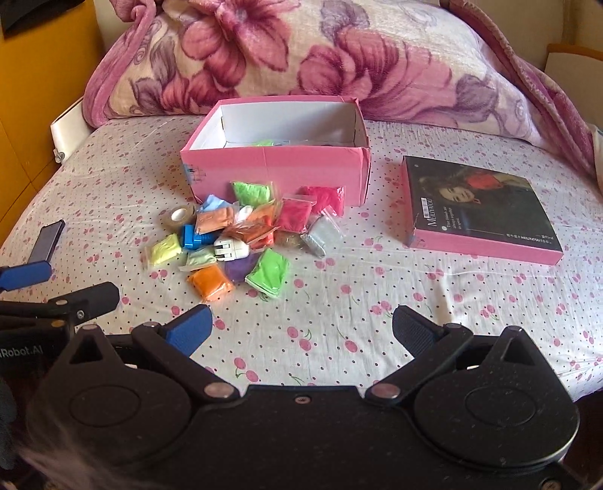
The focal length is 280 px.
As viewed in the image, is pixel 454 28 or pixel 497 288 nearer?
pixel 497 288

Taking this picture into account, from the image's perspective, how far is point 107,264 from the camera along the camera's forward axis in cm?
36.8

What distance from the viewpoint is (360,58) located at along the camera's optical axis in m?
0.518

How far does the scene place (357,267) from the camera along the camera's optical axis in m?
0.357

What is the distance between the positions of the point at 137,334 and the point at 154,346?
0.034 ft

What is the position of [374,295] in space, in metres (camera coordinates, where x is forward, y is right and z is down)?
(0.325, 0.086, 0.062)

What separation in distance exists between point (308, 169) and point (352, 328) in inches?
8.84

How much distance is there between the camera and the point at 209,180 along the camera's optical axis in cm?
41.4

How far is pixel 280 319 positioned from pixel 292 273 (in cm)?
6.8

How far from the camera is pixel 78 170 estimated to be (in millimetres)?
585

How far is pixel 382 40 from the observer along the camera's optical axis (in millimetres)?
498

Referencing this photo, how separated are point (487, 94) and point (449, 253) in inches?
18.66

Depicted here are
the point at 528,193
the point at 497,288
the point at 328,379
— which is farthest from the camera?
the point at 528,193

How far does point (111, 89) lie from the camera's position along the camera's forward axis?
26.01 inches

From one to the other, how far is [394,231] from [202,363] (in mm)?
315

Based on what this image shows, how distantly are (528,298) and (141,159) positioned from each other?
81.8cm

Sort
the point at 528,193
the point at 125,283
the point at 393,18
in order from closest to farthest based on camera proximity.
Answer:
the point at 125,283 → the point at 528,193 → the point at 393,18

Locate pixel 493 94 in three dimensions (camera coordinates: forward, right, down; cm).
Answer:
(50.2, 47.2, -37.2)

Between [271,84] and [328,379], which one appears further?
[271,84]

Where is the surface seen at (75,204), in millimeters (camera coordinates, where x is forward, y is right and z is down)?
(484, -526, -90)

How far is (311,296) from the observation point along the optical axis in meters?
0.329

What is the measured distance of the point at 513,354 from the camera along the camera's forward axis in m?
0.067

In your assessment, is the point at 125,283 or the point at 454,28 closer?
the point at 125,283
